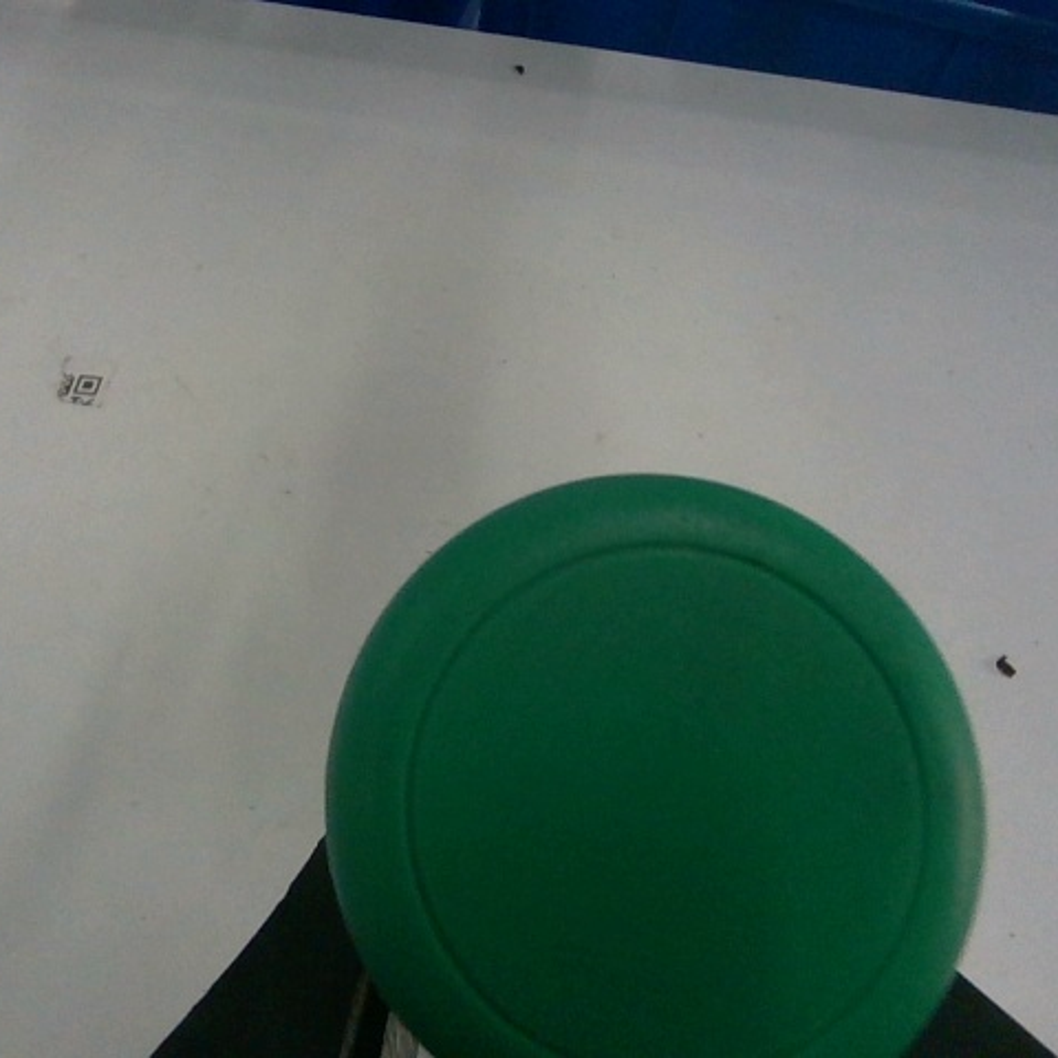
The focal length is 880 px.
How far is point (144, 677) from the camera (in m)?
0.238
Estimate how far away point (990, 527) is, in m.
0.283
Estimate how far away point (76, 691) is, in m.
0.235
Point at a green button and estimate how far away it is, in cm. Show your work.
Pixel: (653, 781)
Edge pixels: (331, 767), (975, 767)
Apparent size = 975 - 331 = 644 px
Actual size ~ 4.6 cm
Distance = focal length * actual size / apparent size = 880 * 4.6 / 644 = 6.3 cm
